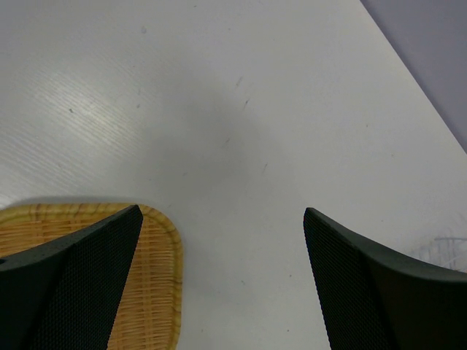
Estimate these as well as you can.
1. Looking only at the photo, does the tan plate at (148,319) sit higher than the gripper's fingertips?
nope
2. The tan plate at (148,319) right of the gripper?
nope
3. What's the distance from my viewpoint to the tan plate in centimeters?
around 30.9 cm
